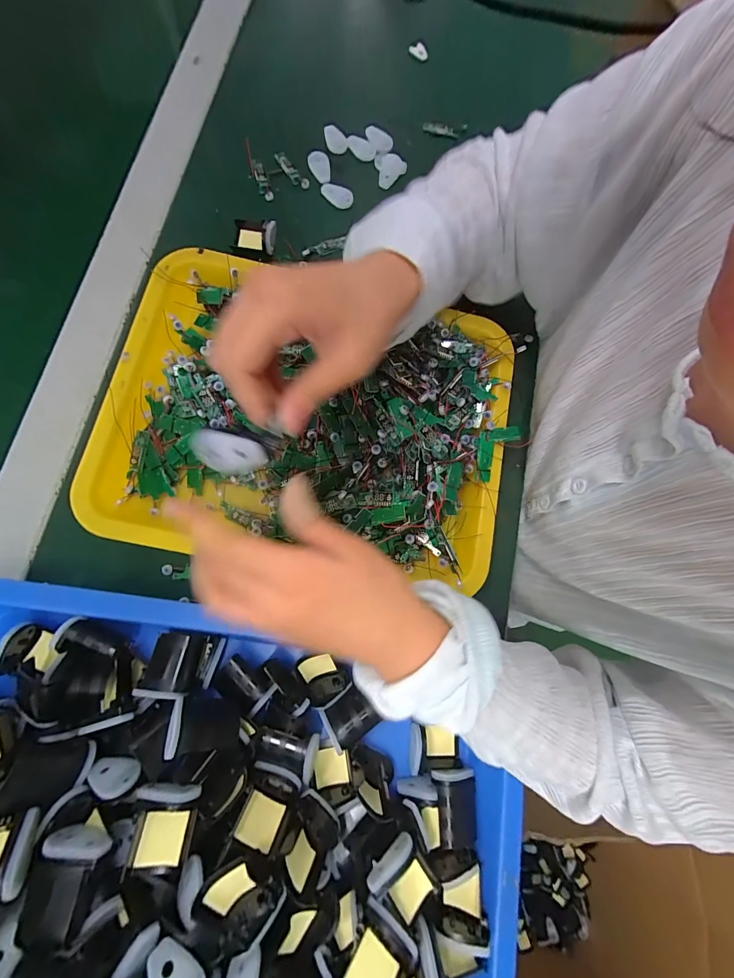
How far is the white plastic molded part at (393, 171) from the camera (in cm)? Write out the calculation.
Endpoints: (378, 186), (405, 161)
Physical size ≈ 4.0 cm
Apparent size = sqrt((405 - 378)^2 + (186 - 161)^2) = 37 px
Focal length ≈ 350 px
Distance from the camera = focal length * physical size / apparent size = 350 * 4.0 / 37 = 37.8 cm
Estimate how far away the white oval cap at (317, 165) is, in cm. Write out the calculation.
Endpoints: (315, 150), (323, 184)
Physical size ≈ 3.8 cm
Apparent size = sqrt((323 - 315)^2 + (184 - 150)^2) = 35 px
Distance from the camera = focal length * physical size / apparent size = 350 * 3.8 / 35 = 38.0 cm
